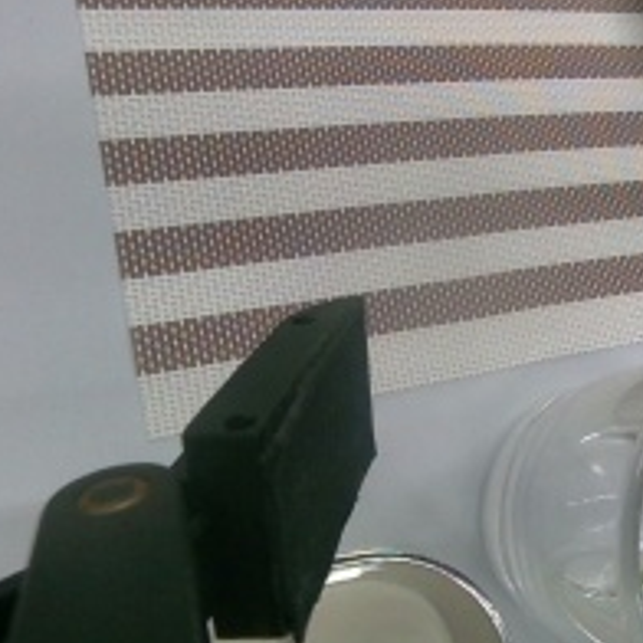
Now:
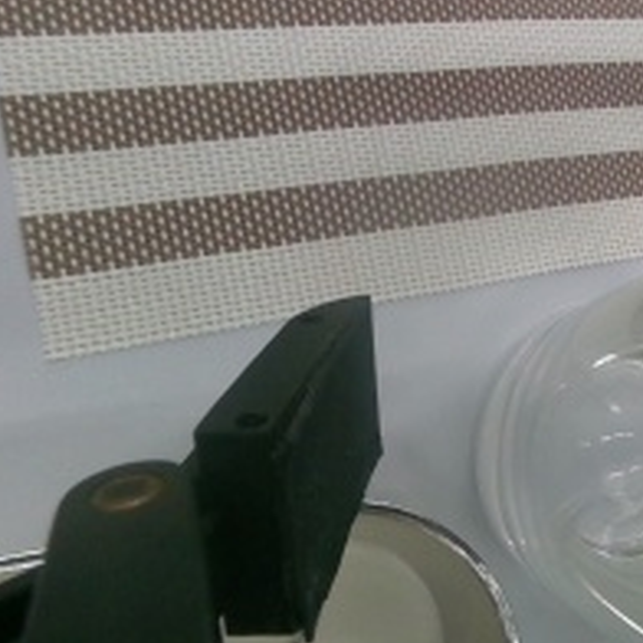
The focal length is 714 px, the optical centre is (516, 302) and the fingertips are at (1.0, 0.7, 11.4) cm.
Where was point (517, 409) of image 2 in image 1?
[517, 473]
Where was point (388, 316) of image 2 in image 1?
[411, 401]
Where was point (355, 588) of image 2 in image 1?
[383, 621]
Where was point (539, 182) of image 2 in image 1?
[534, 286]
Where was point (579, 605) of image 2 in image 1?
[568, 637]
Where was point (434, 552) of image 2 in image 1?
[450, 592]
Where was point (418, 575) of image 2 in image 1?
[437, 612]
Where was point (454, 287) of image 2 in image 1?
[462, 375]
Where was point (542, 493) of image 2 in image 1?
[536, 543]
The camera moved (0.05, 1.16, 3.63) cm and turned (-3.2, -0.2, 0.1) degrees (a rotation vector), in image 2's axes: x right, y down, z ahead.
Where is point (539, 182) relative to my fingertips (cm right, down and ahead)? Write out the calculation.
Same point in image 1: (534, 286)
Lens distortion: small
Without the rotation = (534, 286) rotated by (3.2, 0.2, -0.1) degrees = (536, 246)
Shift in y = 246 - 182 = 64 px
Pixels from centre = 246 - 302 = -56 px
Depth = (focal length * move down - pixels from centre * move ahead) / shift = (714 * 1.16 - (-56) * 3.63) / 64 = (828.24 - (-203.28)) / 64 = 1031.52 / 64 = 16.1 cm
Right of the camera = (x - centre x) * depth / focal length = (539 - 516) * 16.1 / 714 = 0.5 cm
Down from the camera = (y - centre y) * depth / focal length = (182 - 302) * 16.1 / 714 = -2.7 cm
From the fingertips = (right, down, depth) - fingertips = (0.5, -2.7, 16.1) - (1.0, 0.7, 11.4) = (-0.5, -3.4, 4.7) cm
Between the fingers? no
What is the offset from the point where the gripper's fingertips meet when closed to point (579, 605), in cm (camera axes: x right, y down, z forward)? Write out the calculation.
Same point in image 1: (568, 637)
Lens distortion: small
Without the rotation = (568, 637) rotated by (3.2, 0.2, -0.1) degrees = (570, 590)
Shift in y = 590 - 605 = -15 px
Pixels from centre = 590 - 302 = 288 px
Depth = (focal length * move down - pixels from centre * move ahead) / shift = (714 * 1.16 - 288 * 3.63) / (-15) = (828.24 - 1045.44) / (-15) = -217.2 / (-15) = 14.5 cm
Right of the camera = (x - centre x) * depth / focal length = (579 - 516) * 14.5 / 714 = 1.3 cm
Down from the camera = (y - centre y) * depth / focal length = (605 - 302) * 14.5 / 714 = 6.2 cm
From the fingertips = (right, down, depth) - fingertips = (1.3, 6.2, 14.5) - (1.0, 0.7, 11.4) = (0.3, 5.5, 3.1) cm
Between the fingers? no
